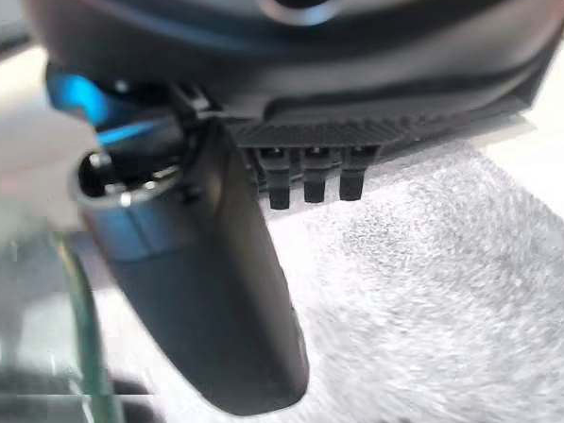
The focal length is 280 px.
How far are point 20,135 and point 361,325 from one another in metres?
0.55

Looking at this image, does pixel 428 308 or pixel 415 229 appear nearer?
pixel 428 308

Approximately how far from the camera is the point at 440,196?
49.0 centimetres

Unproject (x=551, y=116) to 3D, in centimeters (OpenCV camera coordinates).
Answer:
(50.9, -17.9, 54.1)

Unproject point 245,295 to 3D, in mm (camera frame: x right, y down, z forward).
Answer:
(-8, 18, 62)

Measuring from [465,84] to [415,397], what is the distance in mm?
382

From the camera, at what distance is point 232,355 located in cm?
6.8

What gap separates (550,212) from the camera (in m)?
0.42

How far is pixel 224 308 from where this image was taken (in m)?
0.06

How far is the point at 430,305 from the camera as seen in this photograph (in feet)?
1.25

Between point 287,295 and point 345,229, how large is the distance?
17.06 inches

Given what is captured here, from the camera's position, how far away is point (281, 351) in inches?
2.95

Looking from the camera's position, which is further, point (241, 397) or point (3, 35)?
point (3, 35)

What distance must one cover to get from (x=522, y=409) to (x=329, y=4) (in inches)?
16.56

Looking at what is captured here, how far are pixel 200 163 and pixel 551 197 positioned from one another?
0.57 metres

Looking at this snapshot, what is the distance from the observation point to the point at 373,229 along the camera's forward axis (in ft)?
1.59

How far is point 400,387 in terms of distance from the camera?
332 millimetres

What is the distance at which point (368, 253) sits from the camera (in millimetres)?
459

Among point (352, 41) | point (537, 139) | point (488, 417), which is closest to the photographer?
point (352, 41)

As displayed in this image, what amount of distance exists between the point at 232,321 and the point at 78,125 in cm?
47.8

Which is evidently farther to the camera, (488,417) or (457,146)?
(457,146)

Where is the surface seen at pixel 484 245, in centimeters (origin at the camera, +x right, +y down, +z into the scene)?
(29.4, 5.0, 41.2)

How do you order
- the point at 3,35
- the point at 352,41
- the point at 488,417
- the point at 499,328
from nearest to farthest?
the point at 352,41
the point at 488,417
the point at 499,328
the point at 3,35
